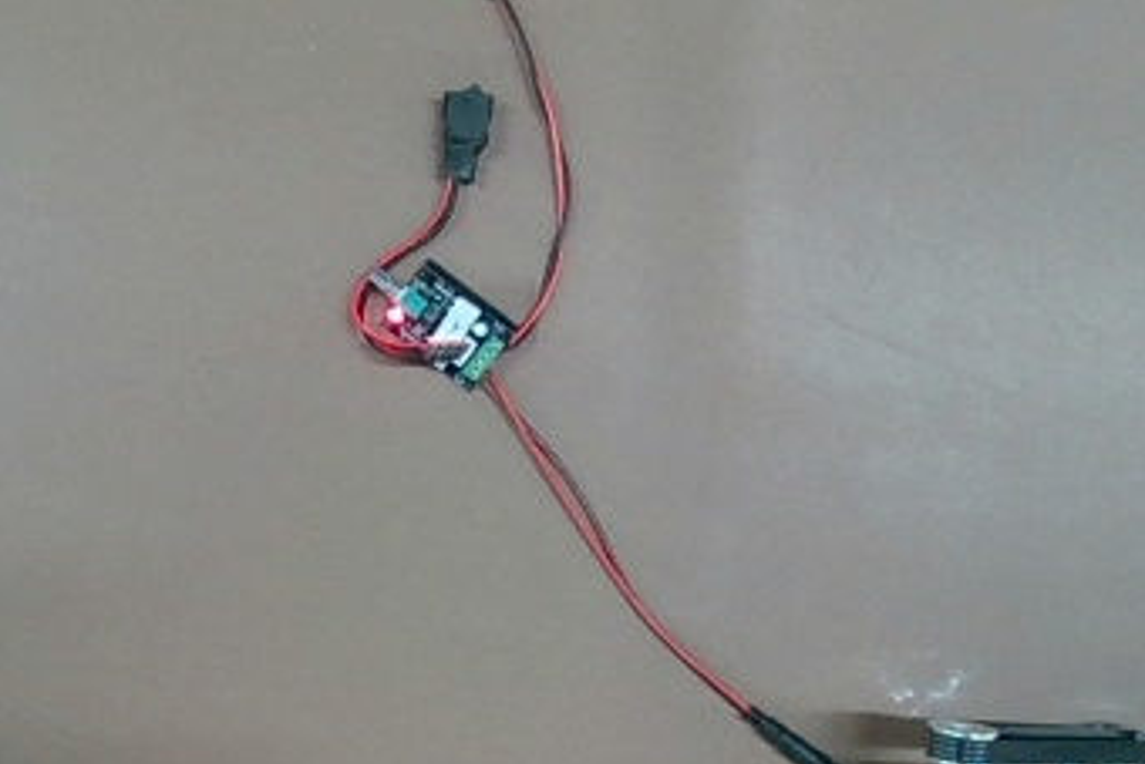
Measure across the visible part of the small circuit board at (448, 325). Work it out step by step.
True span ~ 5.0 cm
Opposite edges: (403, 290), (496, 362)
Span in pixels = sqrt((496 - 403)**2 + (362 - 290)**2) = 118 px
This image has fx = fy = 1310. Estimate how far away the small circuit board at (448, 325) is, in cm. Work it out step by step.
Depth = focal length * true span / span in pixels = 1310 * 5.0 / 118 = 55.5 cm
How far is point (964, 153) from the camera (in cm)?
56.2
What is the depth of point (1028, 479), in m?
0.579
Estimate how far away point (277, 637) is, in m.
0.581
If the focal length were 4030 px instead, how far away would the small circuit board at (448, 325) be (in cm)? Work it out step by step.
Depth = focal length * true span / span in pixels = 4030 * 5.0 / 118 = 170.8 cm
